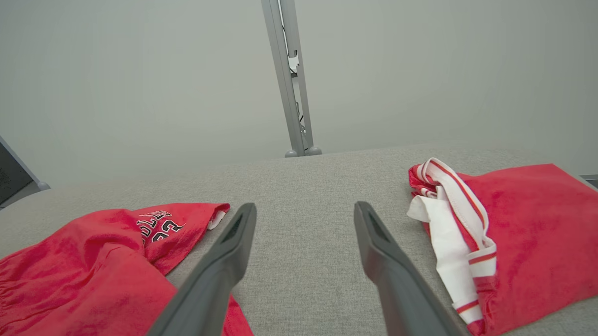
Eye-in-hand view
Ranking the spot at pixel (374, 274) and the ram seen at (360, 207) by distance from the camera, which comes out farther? I can't see the ram here.
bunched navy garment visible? no
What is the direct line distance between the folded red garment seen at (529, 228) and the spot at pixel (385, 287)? Best guess: 227 mm.
